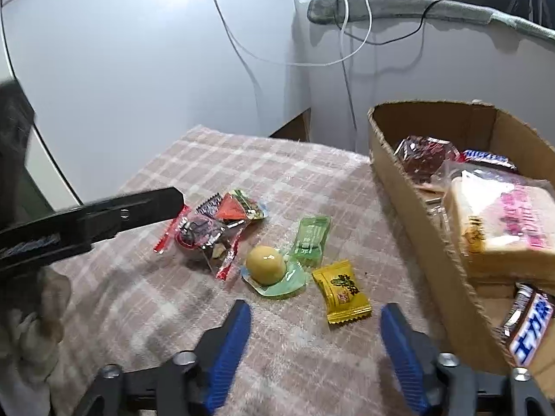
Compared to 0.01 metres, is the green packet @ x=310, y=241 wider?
Yes.
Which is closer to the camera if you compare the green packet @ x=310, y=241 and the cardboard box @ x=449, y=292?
cardboard box
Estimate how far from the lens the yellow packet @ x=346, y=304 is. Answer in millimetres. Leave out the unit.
159
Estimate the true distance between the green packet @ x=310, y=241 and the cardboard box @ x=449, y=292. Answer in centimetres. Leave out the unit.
11.0
